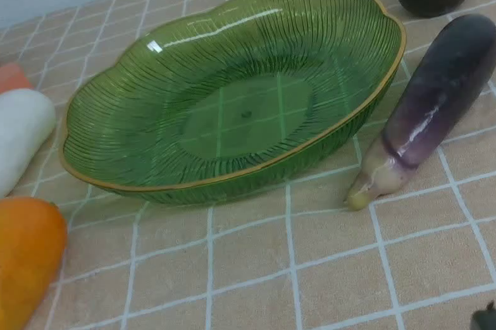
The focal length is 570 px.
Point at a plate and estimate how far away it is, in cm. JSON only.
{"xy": [243, 90], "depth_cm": 47.1}
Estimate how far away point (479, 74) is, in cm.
36.7
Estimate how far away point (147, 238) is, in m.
0.363
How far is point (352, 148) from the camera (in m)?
0.379
